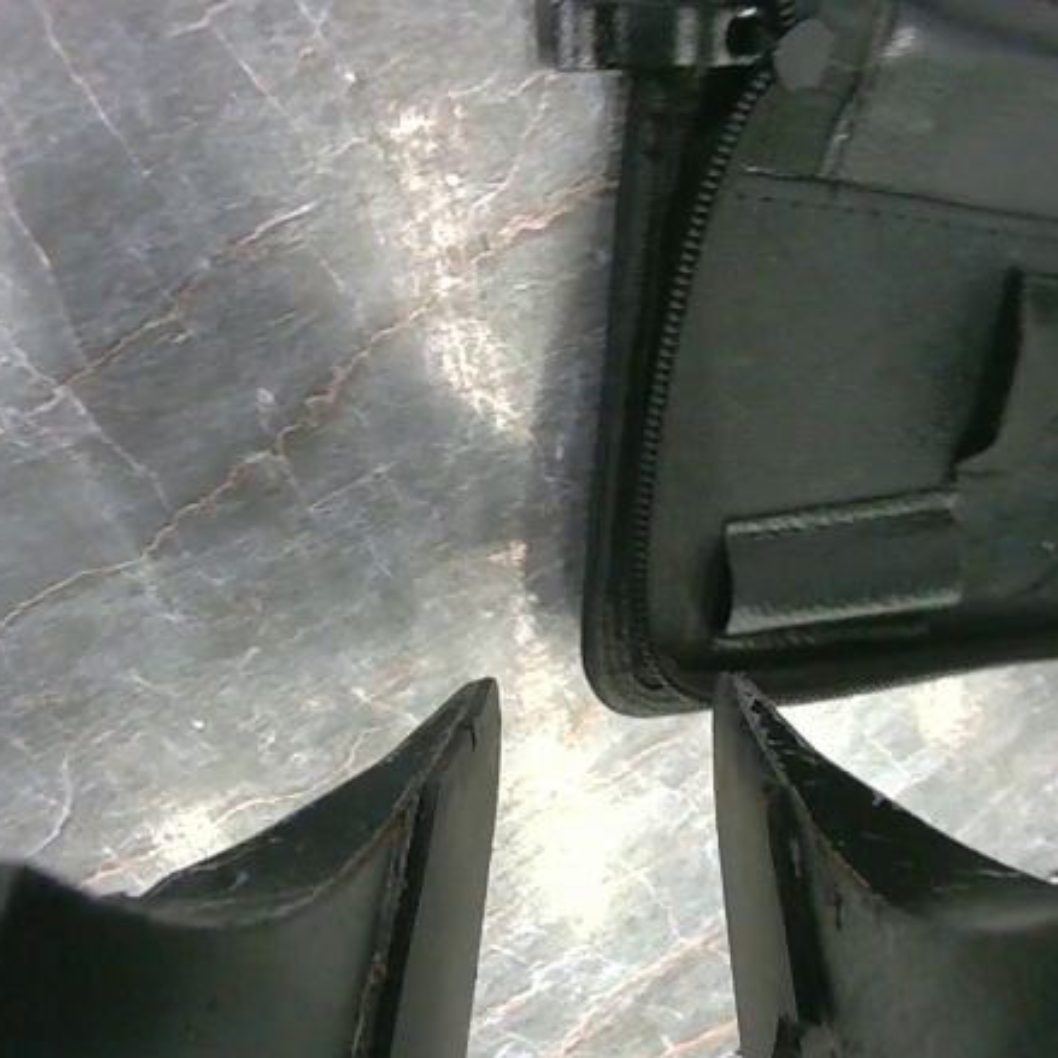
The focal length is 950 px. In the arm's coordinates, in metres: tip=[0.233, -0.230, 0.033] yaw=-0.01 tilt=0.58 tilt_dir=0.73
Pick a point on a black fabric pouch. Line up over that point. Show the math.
Black fabric pouch: at (991, 326)
Going straight down, the gripper lands at: (541, 619)
Offset right in the image ≈ 0.086 m
Offset up in the image ≈ 0.047 m
Image right, in the arm's axes = (cos(yaw), sin(yaw)) = (cos(-0.01), sin(-0.01)) = (1.000, -0.010)
Image up, in the arm's axes = (-sin(yaw), cos(yaw)) = (0.010, 1.000)
Move = offset right × image right + offset up × image up = 0.086 × (1.000, -0.010) + 0.047 × (0.010, 1.000) = (0.086, 0.046) m
New position = tip + move = (0.233, -0.230) + (0.086, 0.046) = (0.319, -0.184) m
Distance to move = √(0.086² + 0.046²) = 0.098 m
Lined up before moving (within 0.02 m)? 0.098 ≥ 0.02, so no
